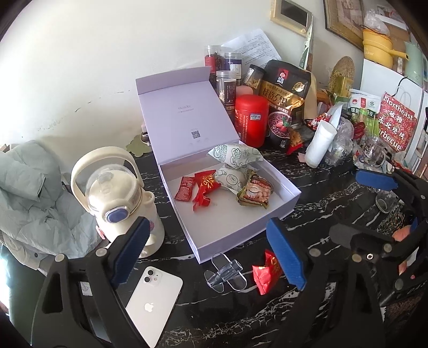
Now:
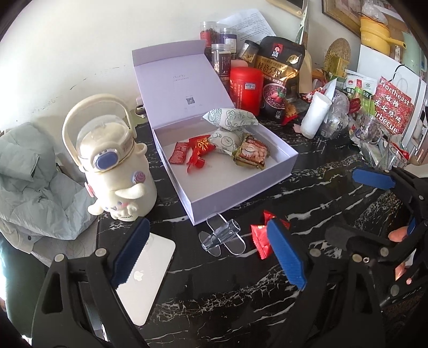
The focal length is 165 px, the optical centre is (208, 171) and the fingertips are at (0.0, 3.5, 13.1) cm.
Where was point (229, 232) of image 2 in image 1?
[232, 271]
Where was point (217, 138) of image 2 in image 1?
[222, 175]
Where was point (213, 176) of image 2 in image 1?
[218, 217]
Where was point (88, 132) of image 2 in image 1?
[97, 179]
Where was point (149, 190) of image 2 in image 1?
[157, 235]
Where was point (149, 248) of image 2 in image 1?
[158, 283]
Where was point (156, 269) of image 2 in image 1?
[165, 302]
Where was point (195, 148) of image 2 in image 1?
[201, 185]
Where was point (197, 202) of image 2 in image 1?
[203, 247]
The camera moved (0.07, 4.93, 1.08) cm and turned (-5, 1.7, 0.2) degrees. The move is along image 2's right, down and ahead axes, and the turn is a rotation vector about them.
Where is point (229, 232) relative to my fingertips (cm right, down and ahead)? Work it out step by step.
In image 1: (232, 271)
Lens distortion: too large to triangulate
Depth ≈ 22.0 cm
Right of the camera ≈ 2.9 cm
Down from the camera ≈ 8.6 cm
From the fingertips = (right, down, depth) - fingertips = (2.9, 8.6, 22.0) - (0.0, 3.5, 13.1) = (2.9, 5.1, 8.9) cm
If I closed now, would that point be between the fingertips? no
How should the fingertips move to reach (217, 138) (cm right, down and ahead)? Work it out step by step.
In image 1: (222, 175)
Lens distortion: small
Corrected for the turn = (222, 175) rotated by (5, -1.7, -0.2) degrees = (217, 161)
Shift in y = 161 - 138 = 23 px
Pixels from centre = 161 - 171 = -10 px
Depth = (focal length · move down - pixels from centre · move ahead) / shift = (165 · 4.93 - (-10) · 1.08) / 23 = (813.45 - (-10.8)) / 23 = 824.25 / 23 = 35.8 cm
Right of the camera ≈ 1.8 cm
Down from the camera ≈ -7.3 cm
From the fingertips = (right, down, depth) - fingertips = (1.8, -7.3, 35.8) - (0.0, 3.5, 13.1) = (1.8, -10.8, 22.7) cm
If I closed now, would that point be between the fingertips? no
